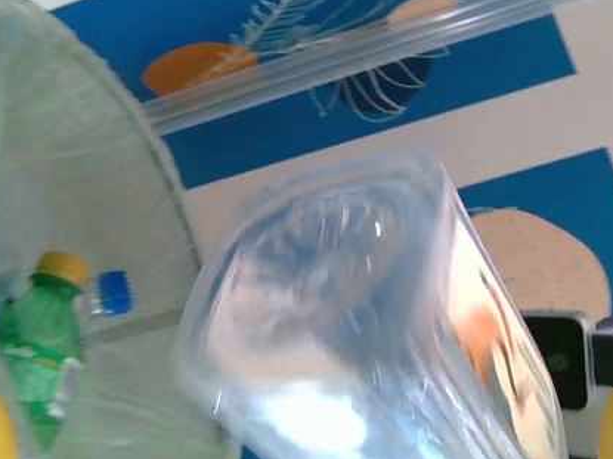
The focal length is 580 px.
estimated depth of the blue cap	39.4 centimeters
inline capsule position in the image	inline capsule not visible
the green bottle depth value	31.3 centimeters
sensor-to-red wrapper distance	no red wrapper visible
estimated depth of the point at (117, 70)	76.1 centimeters
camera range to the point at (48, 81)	30.1 centimeters
